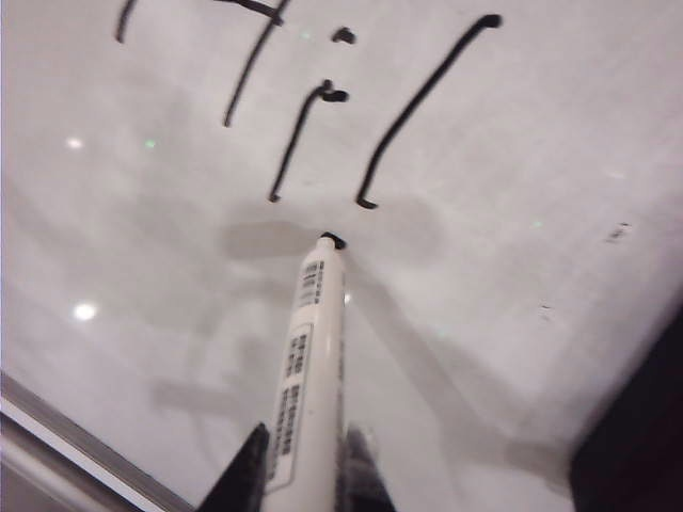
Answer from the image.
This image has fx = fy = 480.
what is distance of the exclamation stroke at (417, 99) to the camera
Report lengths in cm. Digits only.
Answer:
15.2
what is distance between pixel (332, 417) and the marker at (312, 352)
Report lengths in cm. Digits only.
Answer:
1.8
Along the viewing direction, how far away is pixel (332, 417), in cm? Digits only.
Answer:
9.4
